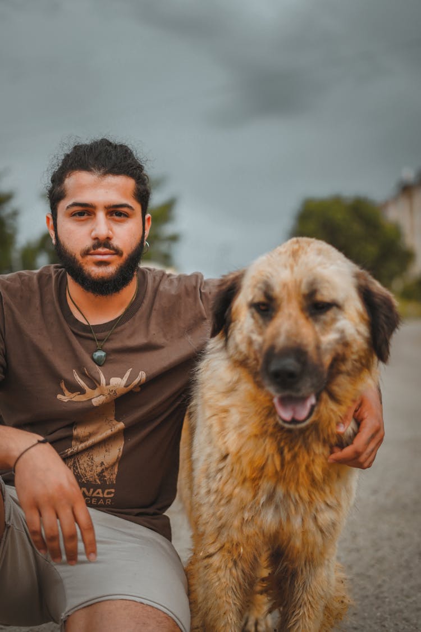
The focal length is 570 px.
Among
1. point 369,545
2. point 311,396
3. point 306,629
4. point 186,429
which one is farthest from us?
point 369,545

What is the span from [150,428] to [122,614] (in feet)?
2.38

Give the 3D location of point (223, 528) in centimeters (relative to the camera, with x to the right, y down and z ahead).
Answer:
(5, 84, 225)

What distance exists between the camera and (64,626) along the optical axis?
210cm

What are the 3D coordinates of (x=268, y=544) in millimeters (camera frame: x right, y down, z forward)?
(233, 924, 2297)

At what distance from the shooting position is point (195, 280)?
8.86 ft

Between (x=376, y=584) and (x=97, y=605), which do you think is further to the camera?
(x=376, y=584)

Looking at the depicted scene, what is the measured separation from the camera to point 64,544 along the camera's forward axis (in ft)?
6.52

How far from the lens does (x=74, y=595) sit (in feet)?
6.94

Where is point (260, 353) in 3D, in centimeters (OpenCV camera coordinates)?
(19, 14, 210)

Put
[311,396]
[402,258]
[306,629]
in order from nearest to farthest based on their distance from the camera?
[311,396] < [306,629] < [402,258]

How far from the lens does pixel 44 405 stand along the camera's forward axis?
2377 millimetres

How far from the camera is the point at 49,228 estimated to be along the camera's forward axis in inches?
109

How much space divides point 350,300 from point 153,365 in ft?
2.83

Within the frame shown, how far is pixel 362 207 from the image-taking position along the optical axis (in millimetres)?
37625

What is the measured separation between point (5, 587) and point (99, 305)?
3.85ft

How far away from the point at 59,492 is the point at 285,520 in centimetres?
87

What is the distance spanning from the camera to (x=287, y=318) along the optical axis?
6.66 ft

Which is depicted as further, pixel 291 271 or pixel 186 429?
pixel 186 429

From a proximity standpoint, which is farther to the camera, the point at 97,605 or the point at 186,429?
the point at 186,429

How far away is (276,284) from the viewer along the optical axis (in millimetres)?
2111

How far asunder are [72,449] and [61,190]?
1.13m

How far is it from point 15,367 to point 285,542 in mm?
1320
